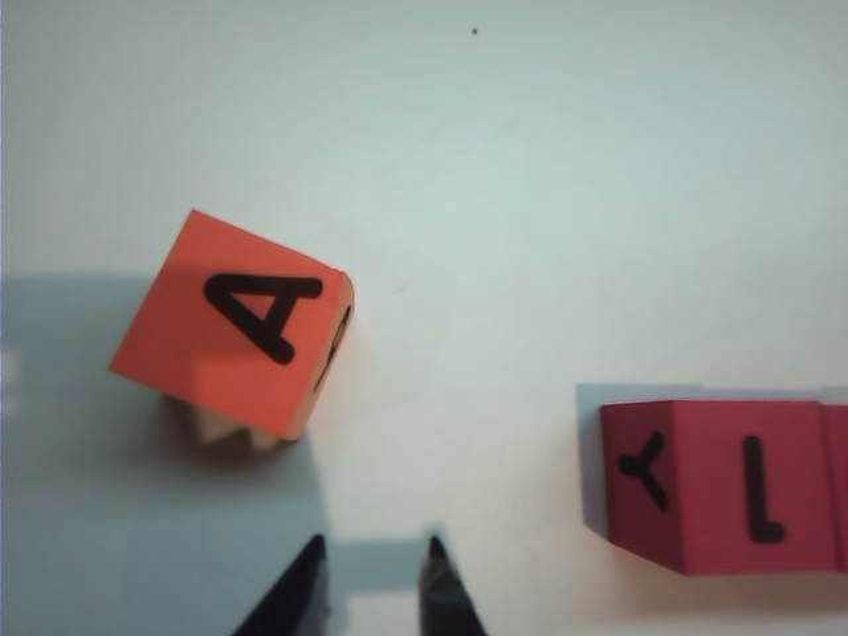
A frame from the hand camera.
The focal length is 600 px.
Operator: Robot, is the orange block at pixel 236,330 under 140 mm from your finger tips?
A: No B: Yes
Robot: B
Operator: How far is the crimson block at pixel 720,489 in front of your fingers, counting only the direction they point?
A: 94 mm B: 67 mm
Robot: B
Operator: Should the TCP slide left or right to align with the crimson block at pixel 720,489?
A: right B: left
Robot: A
